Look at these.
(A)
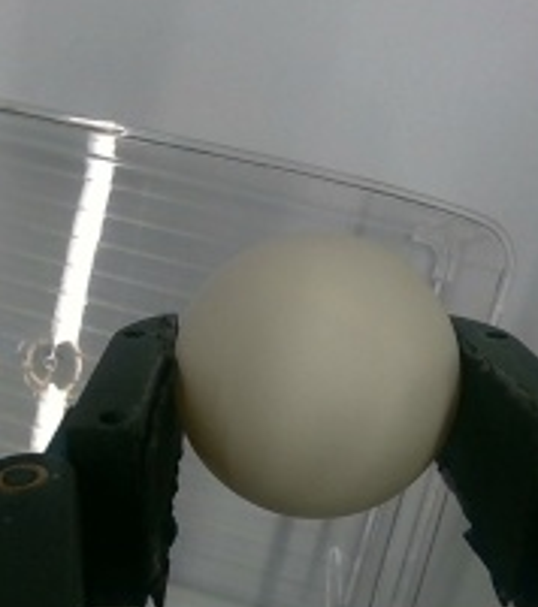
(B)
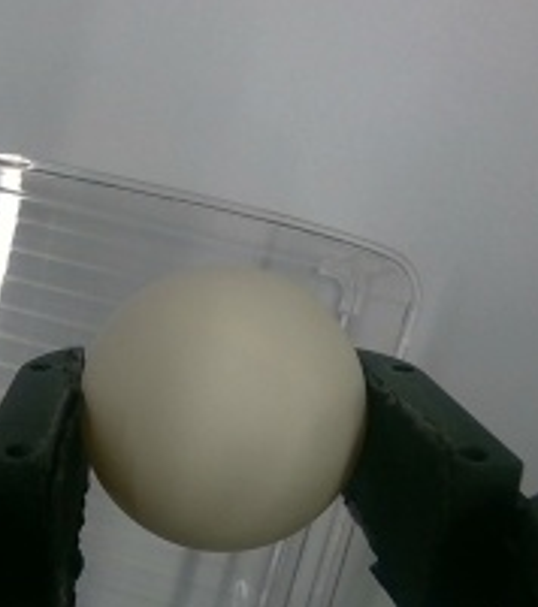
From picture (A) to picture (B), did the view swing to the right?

yes

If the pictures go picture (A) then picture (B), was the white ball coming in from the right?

yes

